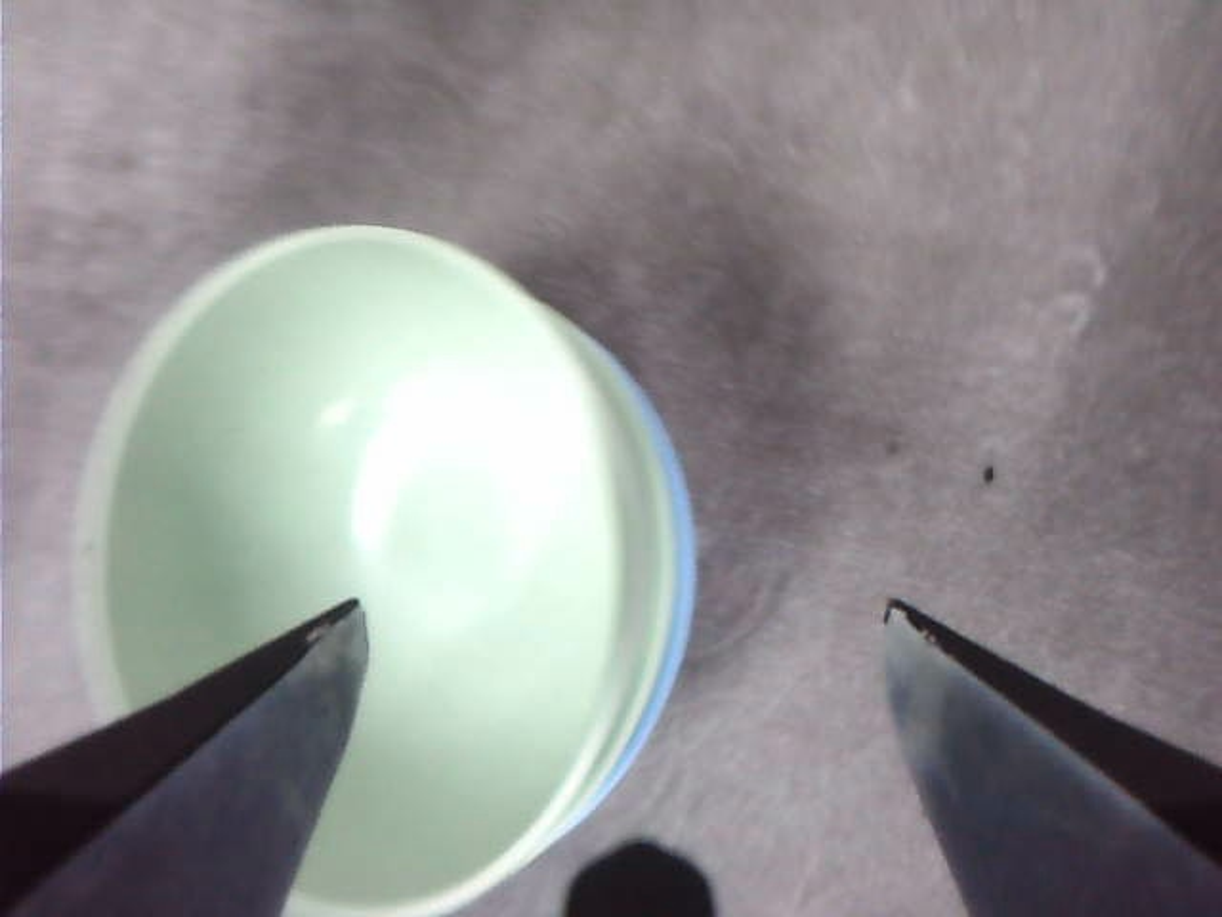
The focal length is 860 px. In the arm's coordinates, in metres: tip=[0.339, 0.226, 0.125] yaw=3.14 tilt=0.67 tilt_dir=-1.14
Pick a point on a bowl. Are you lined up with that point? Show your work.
Bowl: pixel (358, 415)
Spot straight below the gripper: (744, 636)
Error right in the image ≈ -0.099 m
Error up in the image ≈ 0.059 m
Image right, in the arm's axes = (cos(yaw), sin(yaw)) = (cos(3.14), sin(3.14)) = (-1.000, 0.002)
Image up, in the arm's axes = (-sin(yaw), cos(yaw)) = (-0.002, -1.000)
Move = error right * image right + error up * image up = -0.099 * (-1.000, 0.002) + 0.059 * (-0.002, -1.000) = (0.099, -0.059) m
New position = tip + move = (0.339, 0.226) + (0.099, -0.059) = (0.438, 0.167) m
Distance to move = sqrt(0.099^2 + (-0.059)^2) = 0.115 m
Lined up (within 0.02 m)? 0.115 >= 0.02, so no
